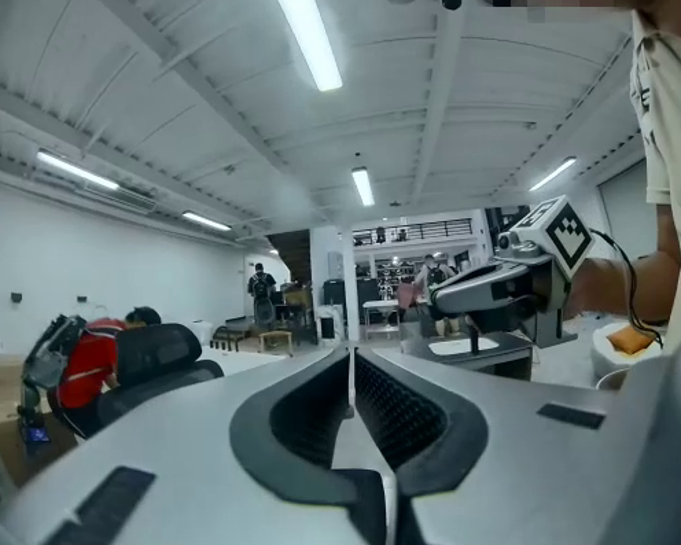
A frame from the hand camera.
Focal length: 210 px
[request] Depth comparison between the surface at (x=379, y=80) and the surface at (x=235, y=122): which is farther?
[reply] surface at (x=235, y=122)
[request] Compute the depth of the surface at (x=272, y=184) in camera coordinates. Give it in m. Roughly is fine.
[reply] 3.1
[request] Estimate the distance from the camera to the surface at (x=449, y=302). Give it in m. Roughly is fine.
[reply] 0.2
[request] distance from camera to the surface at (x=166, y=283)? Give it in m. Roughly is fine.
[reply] 3.8
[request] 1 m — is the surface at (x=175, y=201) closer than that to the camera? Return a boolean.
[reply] false
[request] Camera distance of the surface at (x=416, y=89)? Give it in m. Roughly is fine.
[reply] 1.4
